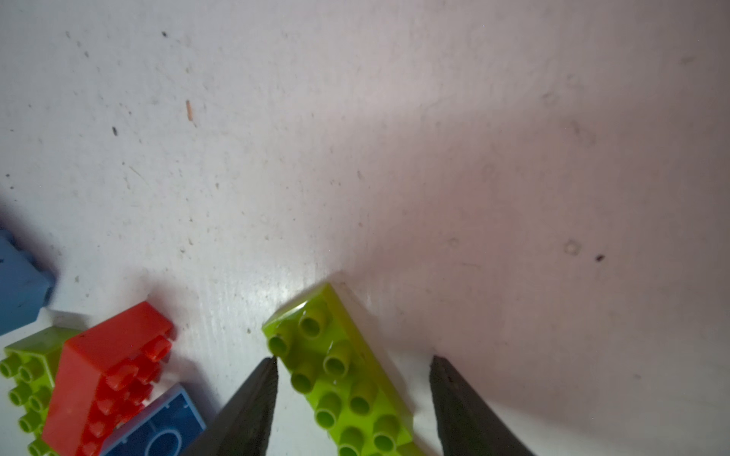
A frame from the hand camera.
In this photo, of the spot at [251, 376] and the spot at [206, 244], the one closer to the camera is the spot at [251, 376].
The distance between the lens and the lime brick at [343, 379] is 9 centimeters.
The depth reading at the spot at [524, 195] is 8 centimeters.
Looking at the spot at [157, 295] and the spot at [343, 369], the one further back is the spot at [157, 295].
